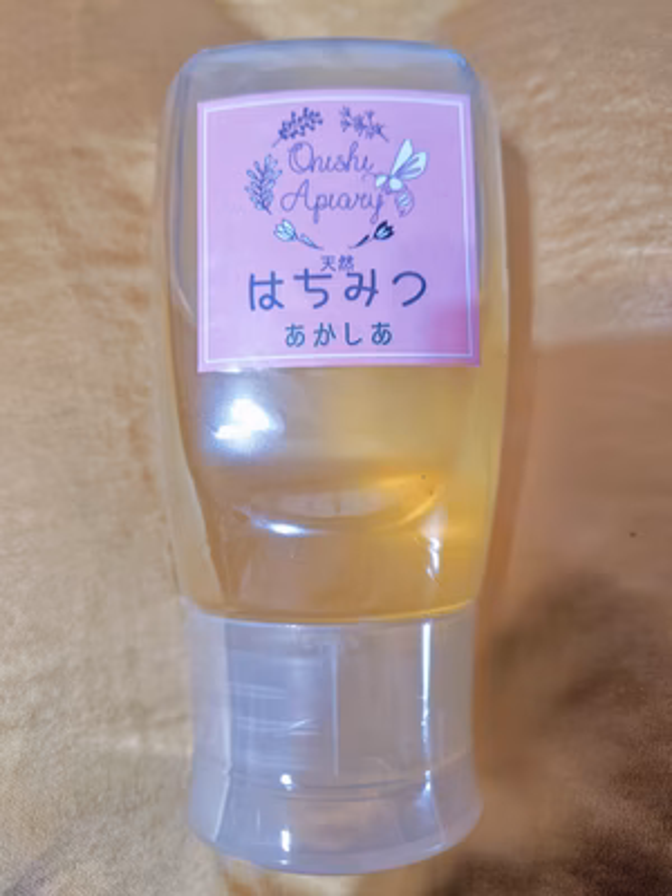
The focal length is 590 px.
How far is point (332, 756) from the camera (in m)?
0.107
